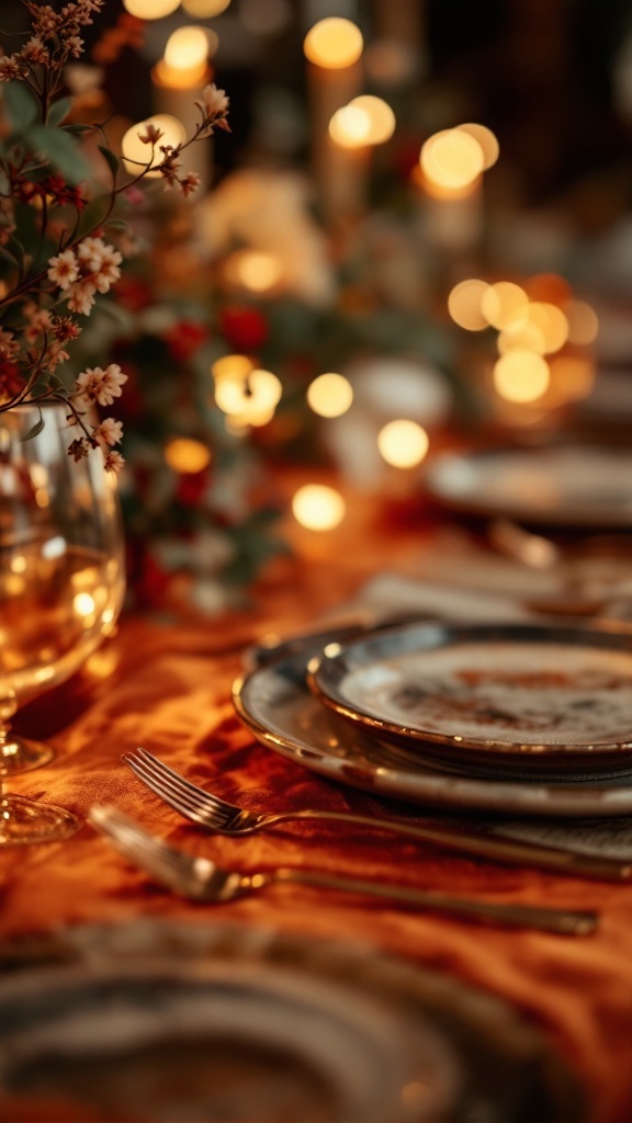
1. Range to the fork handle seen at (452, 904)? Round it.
69 centimetres
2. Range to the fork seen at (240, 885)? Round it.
70 centimetres
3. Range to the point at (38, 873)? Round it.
73 centimetres
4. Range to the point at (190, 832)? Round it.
76 centimetres
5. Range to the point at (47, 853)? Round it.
74 centimetres
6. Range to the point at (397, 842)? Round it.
76 centimetres
